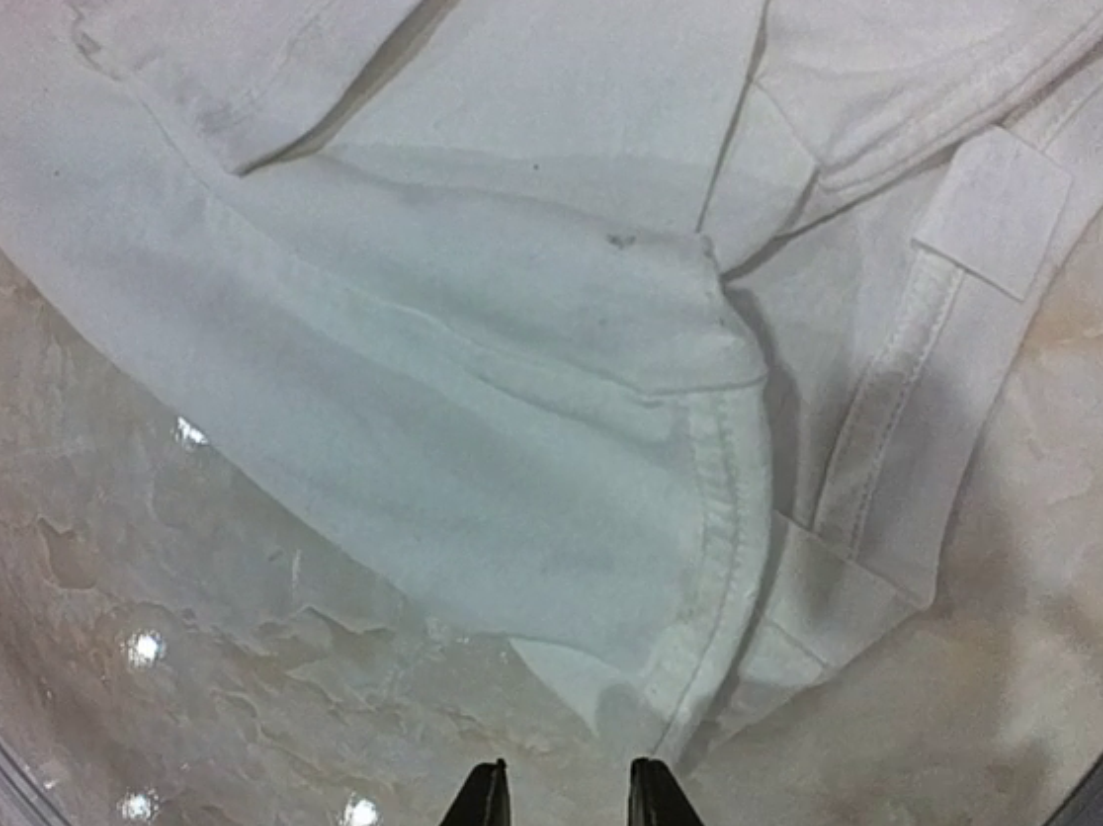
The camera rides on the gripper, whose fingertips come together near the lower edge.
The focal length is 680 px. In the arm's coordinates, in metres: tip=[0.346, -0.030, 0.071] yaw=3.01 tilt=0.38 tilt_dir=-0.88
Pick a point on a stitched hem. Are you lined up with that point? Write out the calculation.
Stitched hem: at (726, 546)
Spot straight below the gripper: (632, 650)
Error right in the image: about 0.019 m
Error up in the image: about 0.026 m
Image right, in the arm's axes = (cos(yaw), sin(yaw)) = (cos(3.01), sin(3.01)) = (-0.991, 0.131)
Image up, in the arm's axes = (-sin(yaw), cos(yaw)) = (-0.131, -0.991)
Move = error right * image right + error up * image up = 0.019 * (-0.991, 0.131) + 0.026 * (-0.131, -0.991) = (-0.022, -0.023) m
Target = tip + move = (0.346, -0.030) + (-0.022, -0.023) = (0.324, -0.053) m
Distance to move = sqrt((-0.022)^2 + (-0.023)^2) = 0.032 m
Lined up (within 0.02 m)? 0.032 >= 0.02, so no
